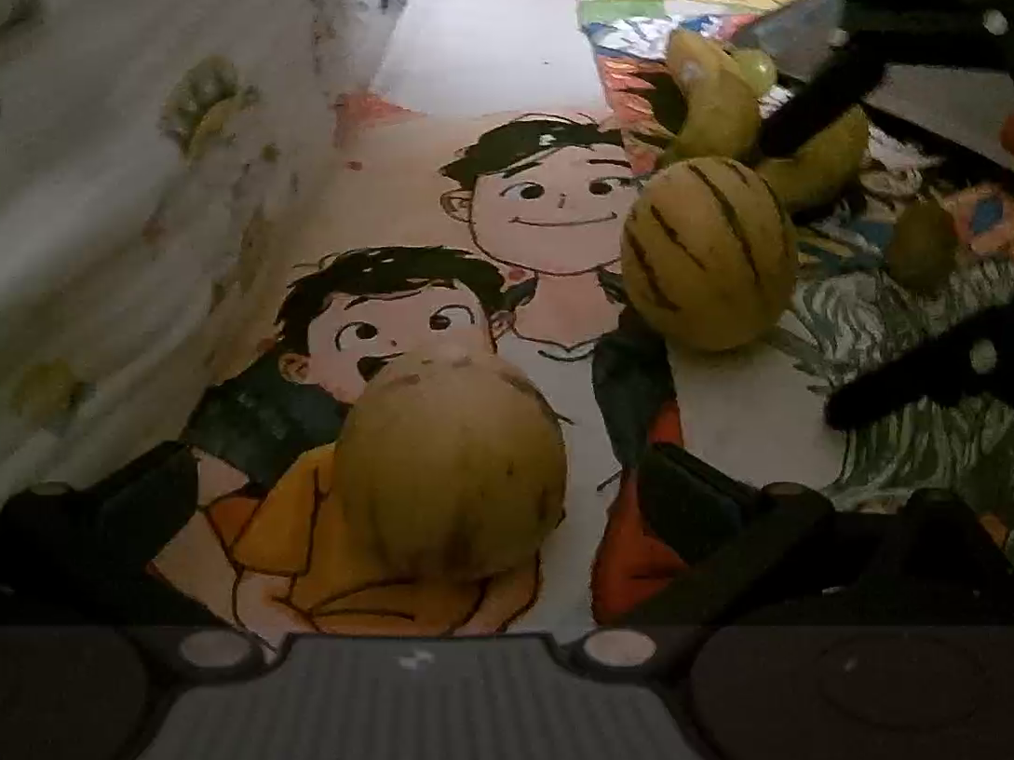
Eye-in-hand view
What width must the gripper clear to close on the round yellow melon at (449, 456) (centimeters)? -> roughly 4.6 centimeters
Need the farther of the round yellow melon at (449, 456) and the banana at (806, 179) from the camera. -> the banana
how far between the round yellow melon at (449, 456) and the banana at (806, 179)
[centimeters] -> roughly 17.0 centimeters
